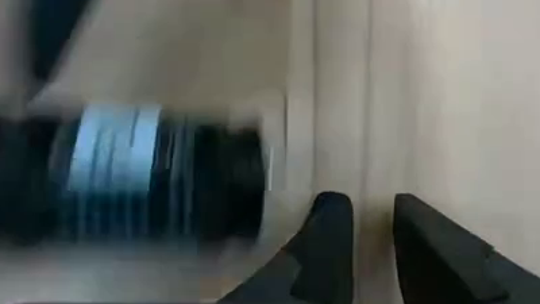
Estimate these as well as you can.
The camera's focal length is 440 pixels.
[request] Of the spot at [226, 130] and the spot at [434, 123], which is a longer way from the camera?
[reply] The spot at [434, 123]
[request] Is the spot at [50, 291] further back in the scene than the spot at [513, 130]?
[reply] No
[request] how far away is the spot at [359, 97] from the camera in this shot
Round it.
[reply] 4 inches
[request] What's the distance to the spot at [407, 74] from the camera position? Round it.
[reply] 5 inches
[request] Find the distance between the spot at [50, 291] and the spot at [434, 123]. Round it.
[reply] 4 inches
